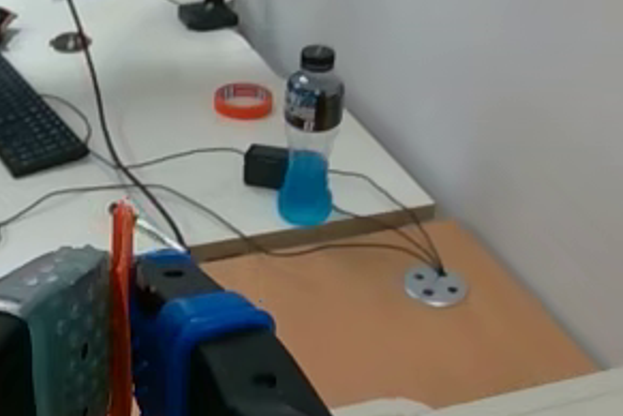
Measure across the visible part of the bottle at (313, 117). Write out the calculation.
Physical span: about 22.5 cm
Endpoints: (306, 226), (319, 47)
Span in the image = sqrt((319 - 306)^2 + (226 - 47)^2) = 179 px
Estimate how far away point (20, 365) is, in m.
0.099
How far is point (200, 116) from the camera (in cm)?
126.7
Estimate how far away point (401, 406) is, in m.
0.546
